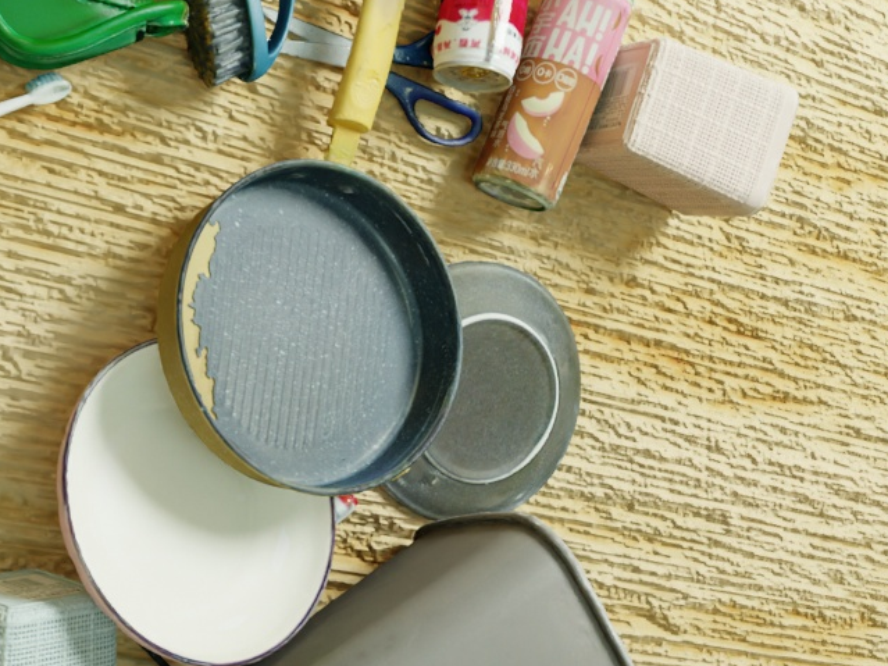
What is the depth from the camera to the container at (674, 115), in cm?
84.5
